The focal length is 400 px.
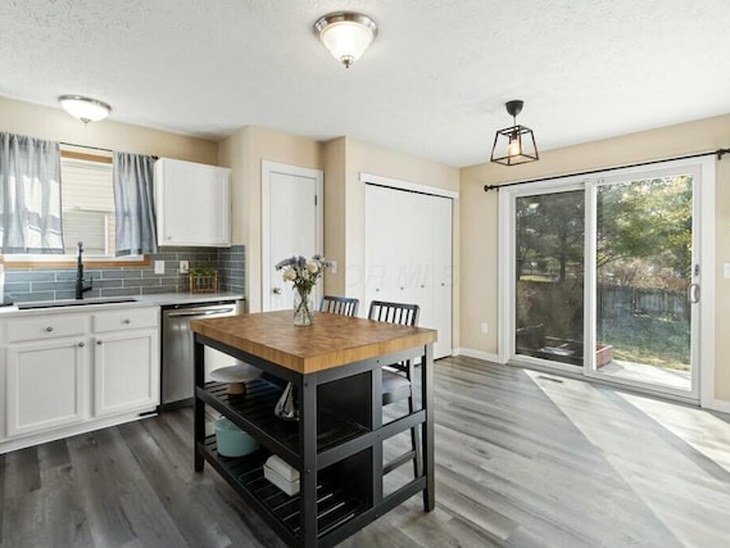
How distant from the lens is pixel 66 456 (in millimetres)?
2673

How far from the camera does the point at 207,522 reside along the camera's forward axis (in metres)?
1.98

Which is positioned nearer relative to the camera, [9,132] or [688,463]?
[688,463]

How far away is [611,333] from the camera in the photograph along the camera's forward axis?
13.3ft

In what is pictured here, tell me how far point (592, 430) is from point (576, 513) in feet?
3.69

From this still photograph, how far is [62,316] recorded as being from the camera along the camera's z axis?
9.46 feet

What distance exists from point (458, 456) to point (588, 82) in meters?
2.64

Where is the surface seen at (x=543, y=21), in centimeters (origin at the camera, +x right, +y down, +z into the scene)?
(90, -128, 201)

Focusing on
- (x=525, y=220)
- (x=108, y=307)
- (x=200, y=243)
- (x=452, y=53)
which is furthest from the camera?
(x=525, y=220)

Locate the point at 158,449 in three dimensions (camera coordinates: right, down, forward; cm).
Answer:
(-138, 118, 274)

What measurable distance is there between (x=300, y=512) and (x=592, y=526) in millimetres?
1394

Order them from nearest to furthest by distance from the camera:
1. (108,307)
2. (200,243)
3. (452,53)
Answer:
(452,53)
(108,307)
(200,243)

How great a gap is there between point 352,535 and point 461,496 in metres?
0.69

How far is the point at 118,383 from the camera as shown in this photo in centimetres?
312

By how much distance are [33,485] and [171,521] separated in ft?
3.20

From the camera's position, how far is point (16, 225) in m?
3.10

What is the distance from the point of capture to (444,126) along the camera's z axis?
362 cm

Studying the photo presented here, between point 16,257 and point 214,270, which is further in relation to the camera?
point 214,270

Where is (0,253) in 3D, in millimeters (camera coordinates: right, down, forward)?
(-2730, -155, 3103)

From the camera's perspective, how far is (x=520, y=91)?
9.36 feet

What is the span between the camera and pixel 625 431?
9.55 ft

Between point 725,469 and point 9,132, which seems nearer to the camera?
point 725,469

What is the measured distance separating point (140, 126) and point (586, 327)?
15.7 ft
